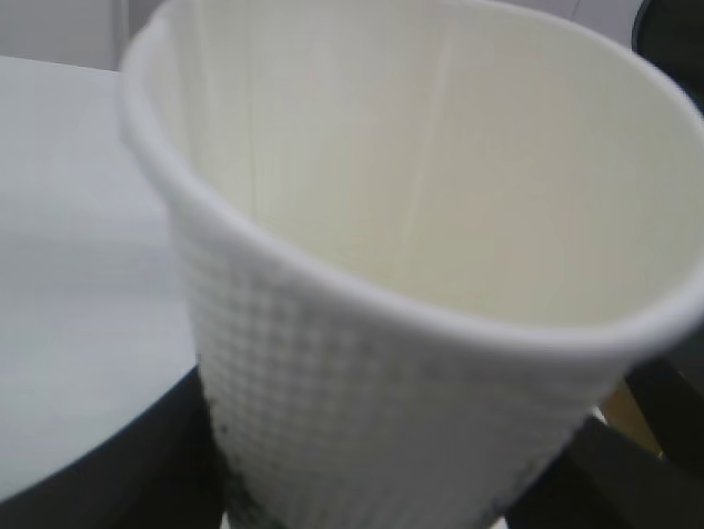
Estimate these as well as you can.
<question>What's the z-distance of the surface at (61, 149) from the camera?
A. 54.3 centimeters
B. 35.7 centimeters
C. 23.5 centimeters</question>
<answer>B</answer>
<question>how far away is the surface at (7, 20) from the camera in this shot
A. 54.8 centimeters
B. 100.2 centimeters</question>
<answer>A</answer>
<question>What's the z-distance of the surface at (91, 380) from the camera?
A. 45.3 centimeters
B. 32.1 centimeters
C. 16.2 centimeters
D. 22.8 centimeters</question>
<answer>D</answer>
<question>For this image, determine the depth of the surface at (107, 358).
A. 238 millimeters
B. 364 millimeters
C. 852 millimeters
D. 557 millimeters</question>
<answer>A</answer>
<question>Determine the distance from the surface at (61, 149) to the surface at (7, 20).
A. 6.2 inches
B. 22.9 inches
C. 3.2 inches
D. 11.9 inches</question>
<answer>D</answer>
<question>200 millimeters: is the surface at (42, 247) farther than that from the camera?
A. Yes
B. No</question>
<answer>A</answer>
